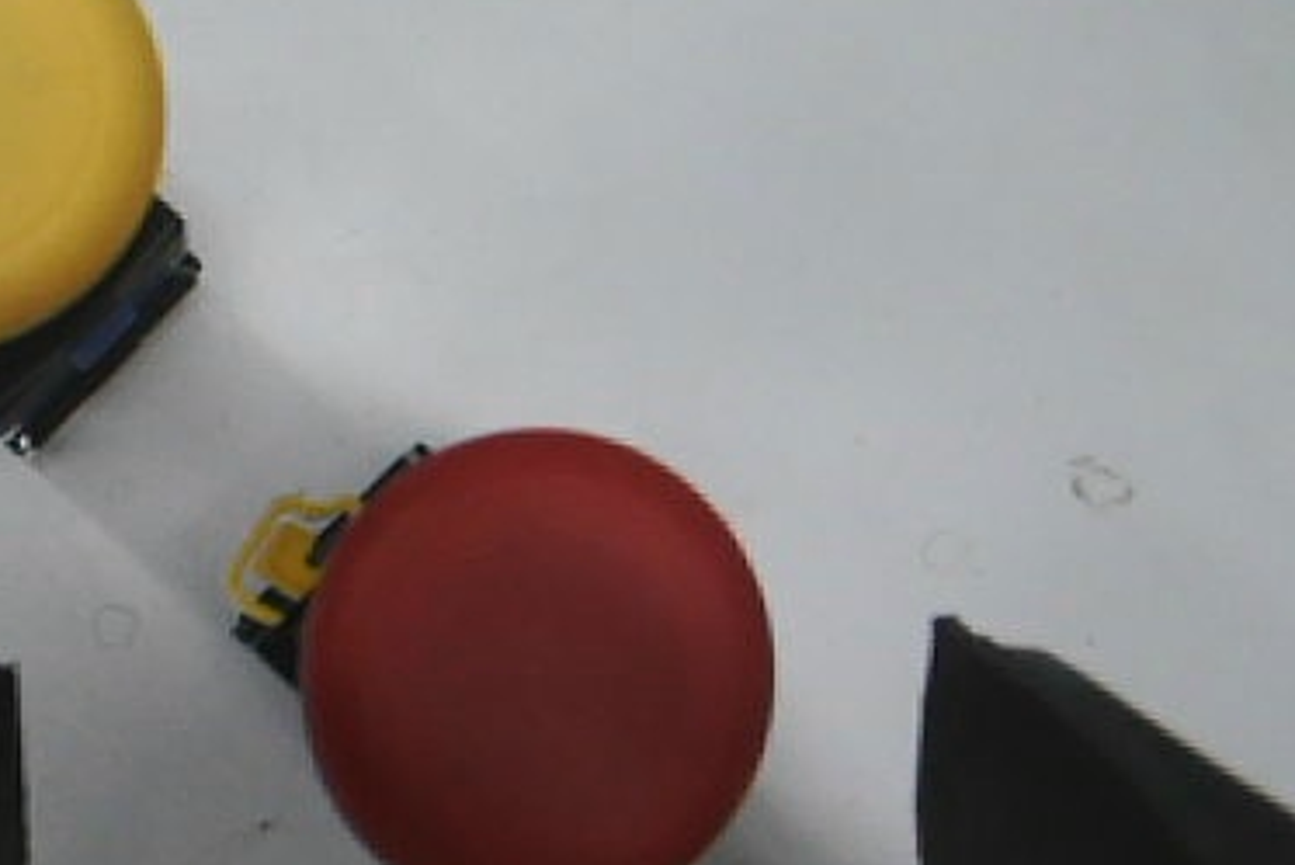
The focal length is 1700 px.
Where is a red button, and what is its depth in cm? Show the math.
Pixel: (539, 644)
Edge pixels: (368, 506), (707, 845)
Size in the image = √((707 - 368)² + (845 - 506)²) = 479 px
Actual size ≈ 3.8 cm
Depth = focal length · actual size / size in the image = 1700 · 3.8 / 479 = 13.5 cm
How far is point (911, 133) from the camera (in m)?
0.231
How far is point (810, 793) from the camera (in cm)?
21.4
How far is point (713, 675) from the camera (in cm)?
13.8
